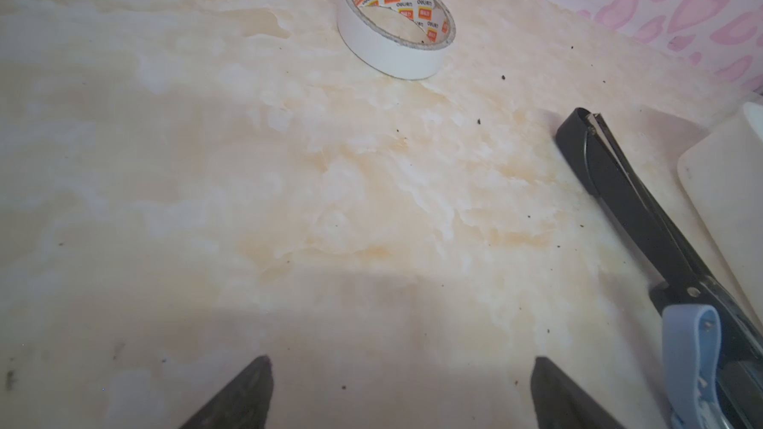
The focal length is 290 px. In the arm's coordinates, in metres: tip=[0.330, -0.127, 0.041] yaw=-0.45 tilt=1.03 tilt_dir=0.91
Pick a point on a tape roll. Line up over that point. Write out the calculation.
Tape roll: at (402, 57)
Going straight down, the gripper lands at: (368, 378)
Error right in the picture ≈ 0.011 m
Error up in the picture ≈ 0.186 m
Picture right, in the arm's axes = (cos(yaw), sin(yaw)) = (cos(-0.45), sin(-0.45)) = (0.900, -0.435)
Picture up, in the arm's axes = (-sin(yaw), cos(yaw)) = (0.435, 0.900)
Move = error right * picture right + error up * picture up = 0.011 * (0.900, -0.435) + 0.186 * (0.435, 0.900) = (0.091, 0.163) m
Goal = tip + move = (0.330, -0.127) + (0.091, 0.163) = (0.421, 0.036) m
Length of the move = sqrt(0.091^2 + 0.163^2) = 0.187 m
Lined up before the move (within 0.02 m)? 0.187 >= 0.02, so no
